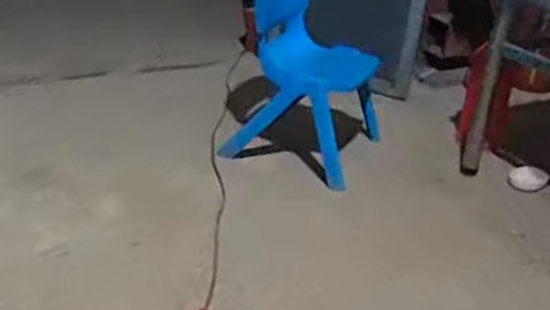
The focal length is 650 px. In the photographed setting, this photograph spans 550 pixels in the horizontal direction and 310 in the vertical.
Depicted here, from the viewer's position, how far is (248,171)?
1.88 meters

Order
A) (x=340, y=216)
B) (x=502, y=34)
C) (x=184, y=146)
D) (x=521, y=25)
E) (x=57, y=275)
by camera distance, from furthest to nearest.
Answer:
(x=521, y=25)
(x=184, y=146)
(x=340, y=216)
(x=502, y=34)
(x=57, y=275)

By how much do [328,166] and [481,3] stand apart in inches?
41.30

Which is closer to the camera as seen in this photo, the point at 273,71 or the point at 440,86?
the point at 273,71

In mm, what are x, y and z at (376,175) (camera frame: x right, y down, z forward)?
(327, 67, 2081)

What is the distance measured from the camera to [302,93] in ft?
6.13

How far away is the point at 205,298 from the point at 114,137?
108.6 cm

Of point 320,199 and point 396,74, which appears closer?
point 320,199

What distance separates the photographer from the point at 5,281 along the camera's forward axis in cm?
134.2

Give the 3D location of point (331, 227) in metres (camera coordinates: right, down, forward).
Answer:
(0.176, 0.224, 2.005)

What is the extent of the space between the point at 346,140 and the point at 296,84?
1.038ft

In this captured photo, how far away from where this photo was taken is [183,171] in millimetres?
2264

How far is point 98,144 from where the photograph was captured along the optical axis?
2.25m

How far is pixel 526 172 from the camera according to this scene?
6.215ft

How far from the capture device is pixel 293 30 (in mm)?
1908

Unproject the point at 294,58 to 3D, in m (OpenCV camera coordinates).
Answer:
(0.058, -0.281, 1.879)

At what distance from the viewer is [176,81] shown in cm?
241.0

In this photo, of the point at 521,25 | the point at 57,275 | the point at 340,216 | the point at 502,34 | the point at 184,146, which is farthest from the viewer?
the point at 521,25

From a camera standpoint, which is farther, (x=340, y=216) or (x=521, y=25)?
(x=521, y=25)

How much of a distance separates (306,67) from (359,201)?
46.4 cm

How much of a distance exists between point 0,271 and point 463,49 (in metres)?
1.95

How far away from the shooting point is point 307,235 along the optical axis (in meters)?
1.96

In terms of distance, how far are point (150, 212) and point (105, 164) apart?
0.772 ft
